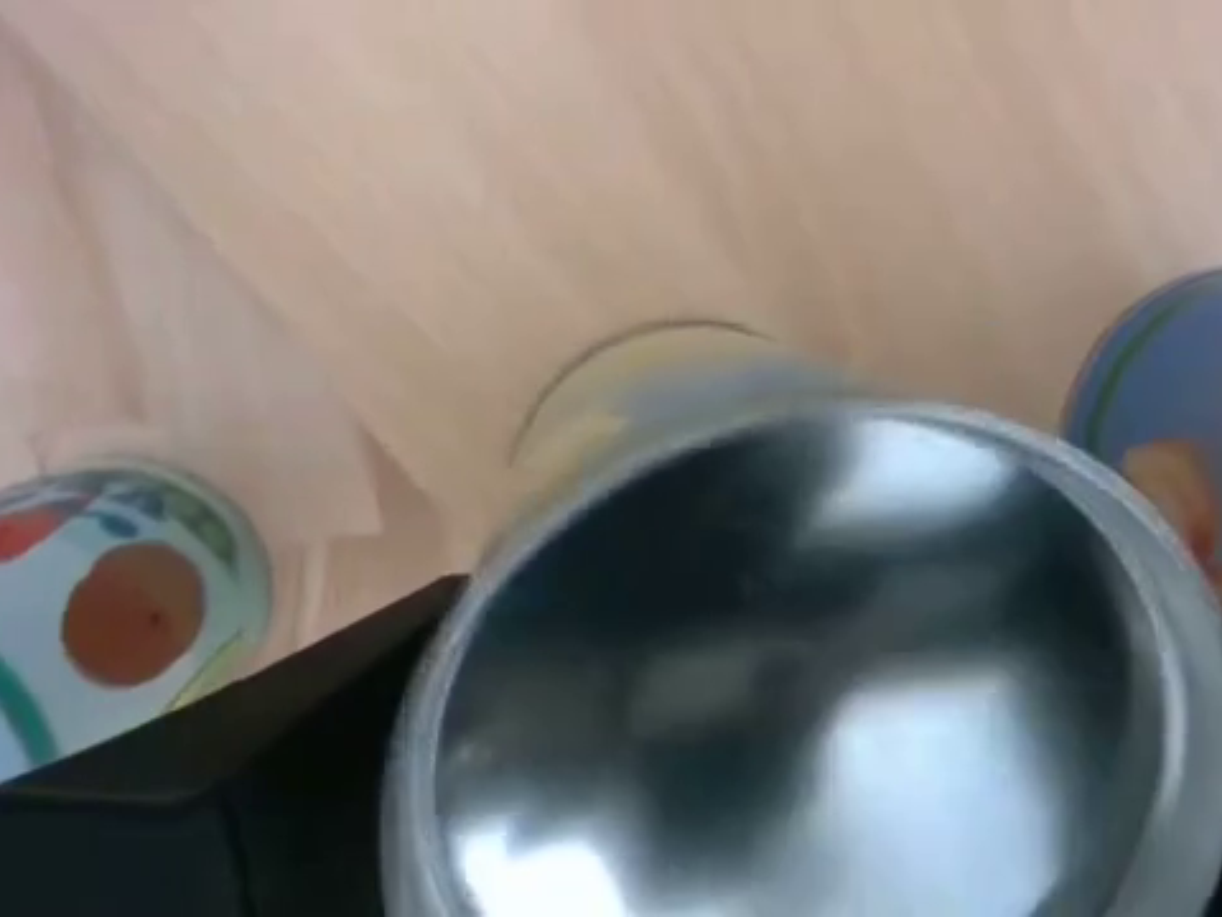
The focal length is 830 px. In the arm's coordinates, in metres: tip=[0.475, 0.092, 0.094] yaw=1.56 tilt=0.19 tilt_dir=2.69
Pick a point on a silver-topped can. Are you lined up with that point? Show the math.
Silver-topped can: at (813, 666)
Spot straight below the gripper: (784, 603)
Error right in the image ≈ -0.004 m
Error up in the image ≈ 0.007 m (as if seen from straight overhead; perspective puts the point's pixel below the landing spot)
Image right, in the arm's axes = (cos(yaw), sin(yaw)) = (cos(1.56), sin(1.56)) = (0.011, 1.000)
Image up, in the arm's axes = (-sin(yaw), cos(yaw)) = (-1.000, 0.011)
Move = error right × image right + error up × image up = -0.004 × (0.011, 1.000) + 0.007 × (-1.000, 0.011) = (-0.007, -0.004) m
Goal = tip + move = (0.475, 0.092) + (-0.007, -0.004) = (0.468, 0.088) m
Length of the move = √((-0.007)² + (-0.004)²) = 0.008 m
Lined up (within 0.02 m)? 0.008 < 0.02, so yes
